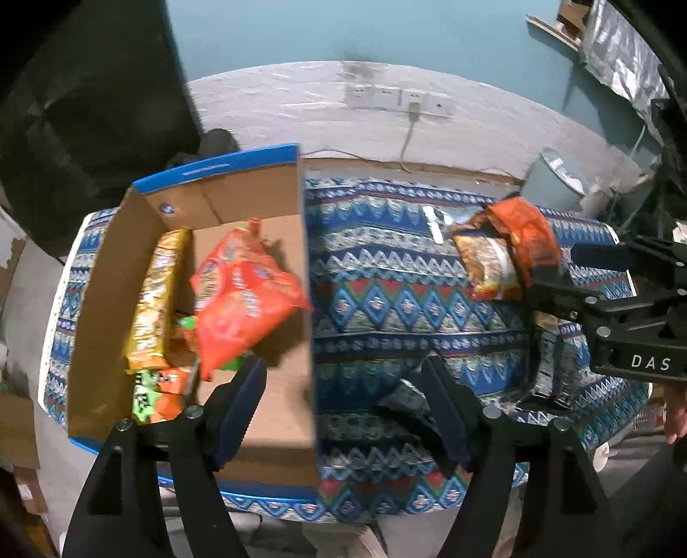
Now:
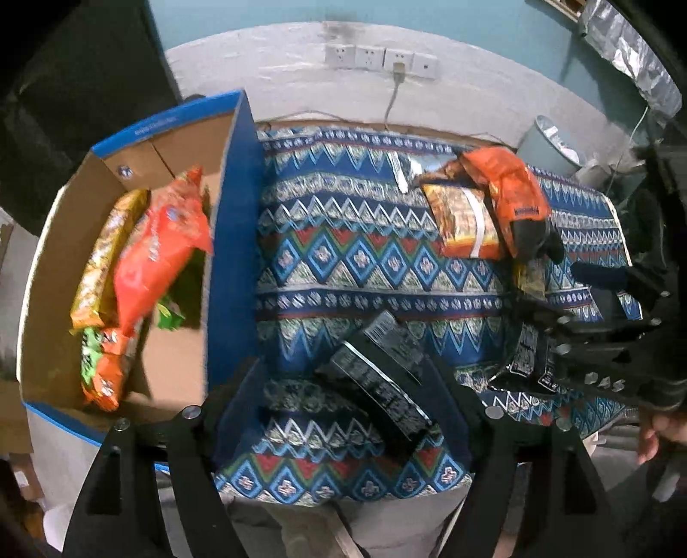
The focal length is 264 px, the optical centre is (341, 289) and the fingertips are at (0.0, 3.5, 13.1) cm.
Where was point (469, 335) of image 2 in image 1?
[496, 367]
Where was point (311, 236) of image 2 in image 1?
[364, 286]
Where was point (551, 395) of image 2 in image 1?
[566, 411]
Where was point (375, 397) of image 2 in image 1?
[430, 423]
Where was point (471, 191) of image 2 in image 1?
[495, 240]
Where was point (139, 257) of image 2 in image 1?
[231, 311]
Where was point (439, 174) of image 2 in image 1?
[468, 226]
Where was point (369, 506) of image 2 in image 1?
[419, 517]
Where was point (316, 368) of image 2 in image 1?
[377, 402]
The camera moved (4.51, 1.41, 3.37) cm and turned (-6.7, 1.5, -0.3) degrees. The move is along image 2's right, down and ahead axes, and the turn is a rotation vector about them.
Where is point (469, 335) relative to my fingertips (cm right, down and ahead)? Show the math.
Same point in image 1: (496, 367)
Lens distortion: too large to triangulate
Estimated depth ≈ 24.0 cm
Right of the camera ≈ 12.7 cm
Down from the camera ≈ 4.6 cm
Offset = (right, down, depth) − fingertips = (12.7, 4.6, 24.0) − (0.0, 3.5, 13.1) = (12.7, 1.1, 10.9) cm
Would closing now pinch that exact spot? no
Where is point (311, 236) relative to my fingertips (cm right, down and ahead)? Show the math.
Same point in image 1: (364, 286)
Lens distortion: small
Corrected for the turn = (364, 286) rotated by (6.7, -1.5, 0.3) degrees = (357, 255)
Parallax in x = 357 − 311 = 46 px
Pixels from centre = 357 − 341 = 16 px
Depth = (focal length × move right − pixels from centre × move ahead) / parallax = (264 × 4.51 − 16 × 3.37) / 46 = (1190.64 − 53.92) / 46 = 1136.72 / 46 = 24.7 cm
Right of the camera ≈ -3.0 cm
Down from the camera ≈ -5.1 cm
Offset = (right, down, depth) − fingertips = (-3.0, -5.1, 24.7) − (0.0, 3.5, 13.1) = (-3.0, -8.6, 11.6) cm
Would closing now pinch that exact spot? no
